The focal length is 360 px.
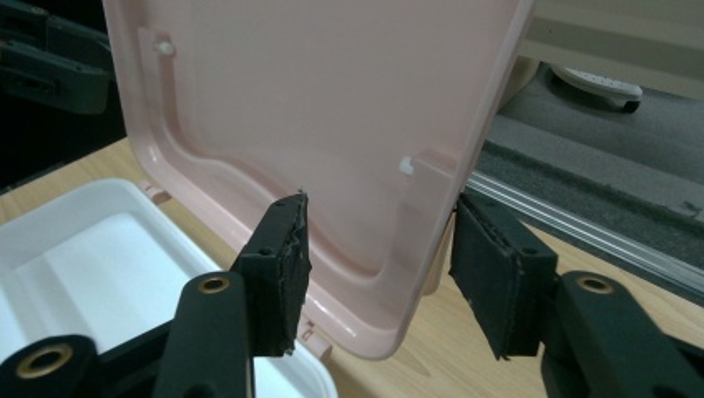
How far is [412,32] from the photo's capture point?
0.349 feet

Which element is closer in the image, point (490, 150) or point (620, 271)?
point (620, 271)

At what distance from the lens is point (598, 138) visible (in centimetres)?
140.3

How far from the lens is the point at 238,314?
60mm

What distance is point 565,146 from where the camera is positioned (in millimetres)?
1376

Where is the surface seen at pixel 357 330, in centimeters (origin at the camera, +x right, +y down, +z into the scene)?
(0.3, 5.9, 16.2)

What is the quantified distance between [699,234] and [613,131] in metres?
0.526

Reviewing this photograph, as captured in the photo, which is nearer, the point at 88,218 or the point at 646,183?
the point at 88,218

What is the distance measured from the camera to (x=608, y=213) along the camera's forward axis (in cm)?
113.2

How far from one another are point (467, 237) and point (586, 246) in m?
1.178

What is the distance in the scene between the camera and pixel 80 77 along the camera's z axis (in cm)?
17.3

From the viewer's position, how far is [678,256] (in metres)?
1.006

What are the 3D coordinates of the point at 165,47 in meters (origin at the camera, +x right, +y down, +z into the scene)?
(-0.105, -0.085, 0.202)

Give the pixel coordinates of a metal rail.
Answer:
(581, 237)

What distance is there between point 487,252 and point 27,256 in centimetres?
26.8

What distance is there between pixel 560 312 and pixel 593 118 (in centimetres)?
176.2

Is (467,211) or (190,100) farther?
(190,100)

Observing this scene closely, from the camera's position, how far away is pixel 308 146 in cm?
17.1
